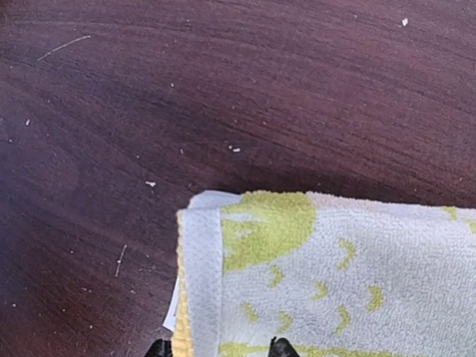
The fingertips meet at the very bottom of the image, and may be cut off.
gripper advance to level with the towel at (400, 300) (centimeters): 1.4
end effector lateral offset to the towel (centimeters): 6.5 to the right
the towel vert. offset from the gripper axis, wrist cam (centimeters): 0.3 up
